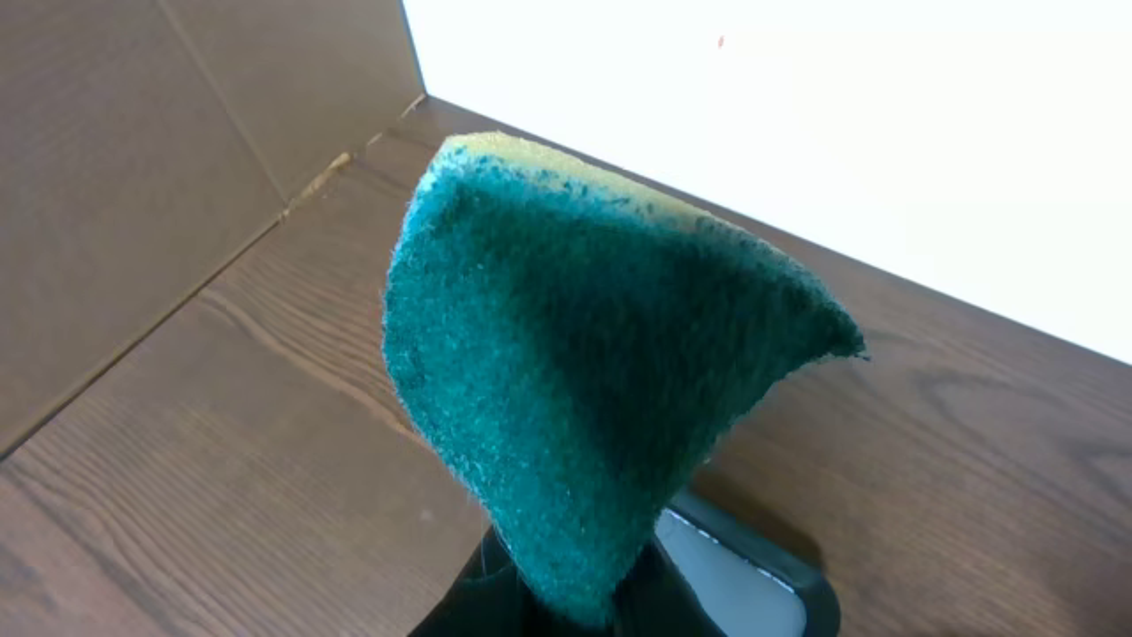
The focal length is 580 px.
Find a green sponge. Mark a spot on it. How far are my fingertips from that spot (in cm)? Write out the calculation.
Where the fingertips would meet: pixel (564, 522), depth ≈ 9.5 cm
Green sponge: pixel (604, 321), depth ≈ 6.5 cm
Forward = object depth - fingertip depth = 6.5 - 9.5 = -3.0 cm
Right of the fingertips ≈ 0.5 cm
Down from the fingertips ≈ -3.3 cm
Straight-line distance = sqrt(forward^2 + right^2 + down^2) = sqrt((-3.0)^2 + 0.5^2 + (-3.3)^2) = 4.5 cm
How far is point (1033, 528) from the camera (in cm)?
40.1
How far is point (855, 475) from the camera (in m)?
0.427
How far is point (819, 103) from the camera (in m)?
0.442
